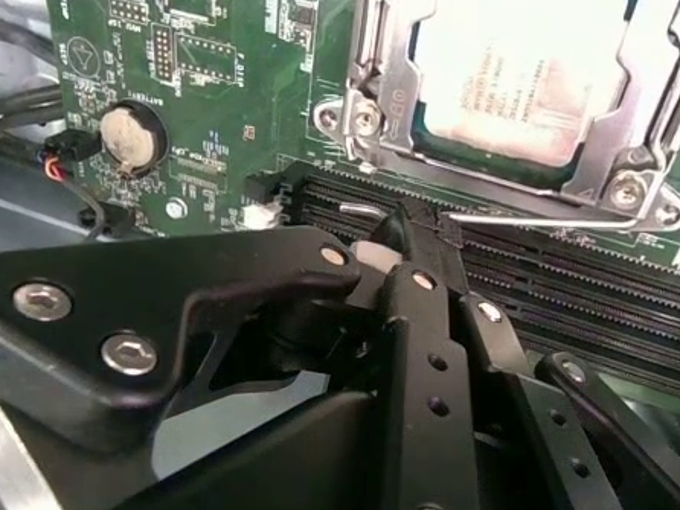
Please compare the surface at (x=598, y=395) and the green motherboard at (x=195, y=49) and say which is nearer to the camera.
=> The surface at (x=598, y=395)
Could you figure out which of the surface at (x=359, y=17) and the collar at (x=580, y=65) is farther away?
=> Not found
